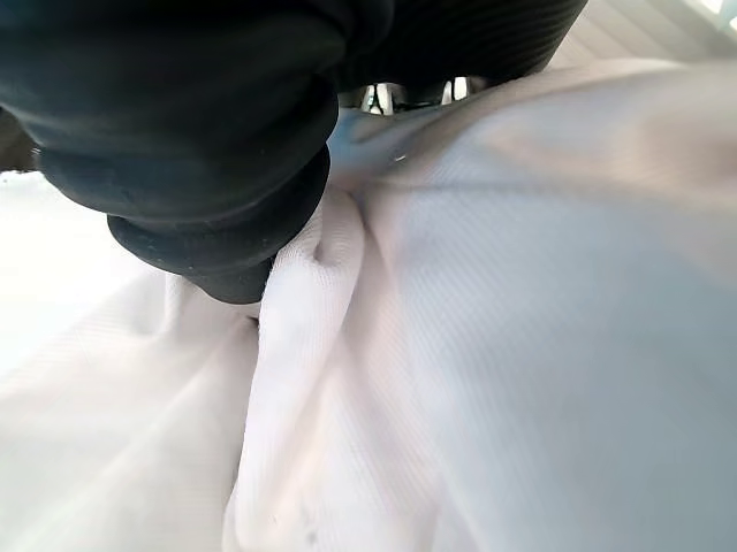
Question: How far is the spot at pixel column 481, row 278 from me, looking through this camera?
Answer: 79 mm

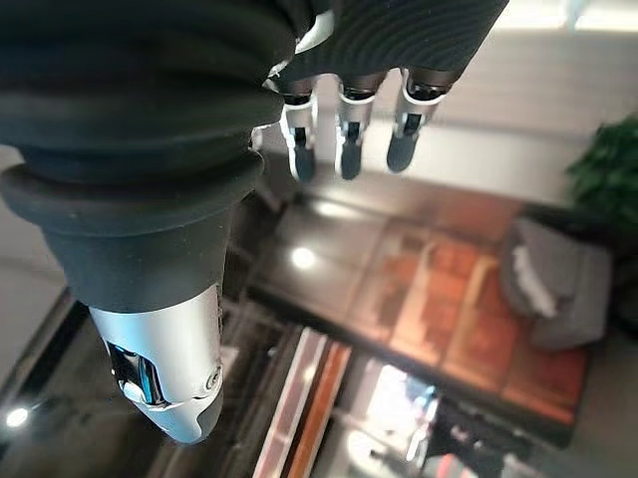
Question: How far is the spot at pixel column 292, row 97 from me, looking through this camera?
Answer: 125 mm

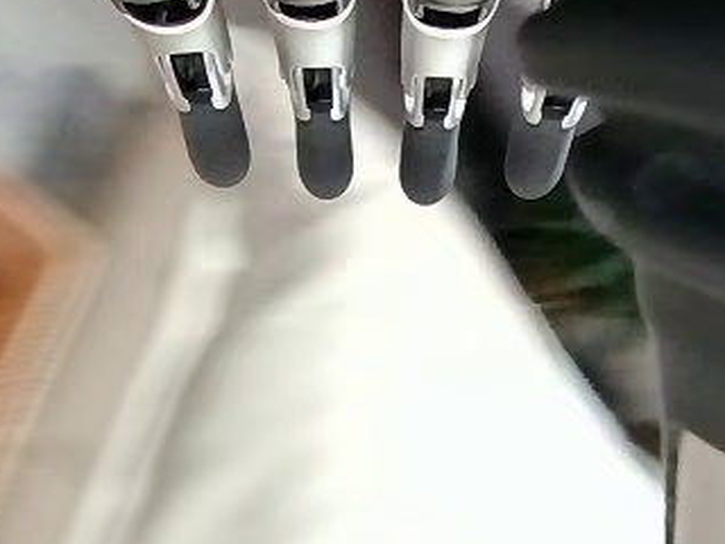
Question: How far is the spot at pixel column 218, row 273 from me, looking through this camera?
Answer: 658 mm

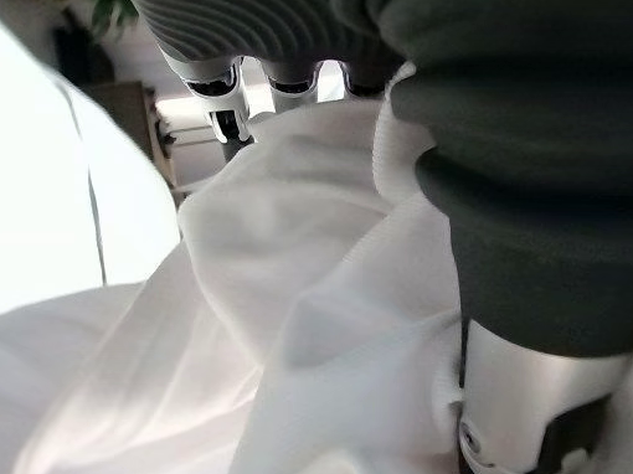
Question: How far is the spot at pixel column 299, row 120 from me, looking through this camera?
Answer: 122 mm

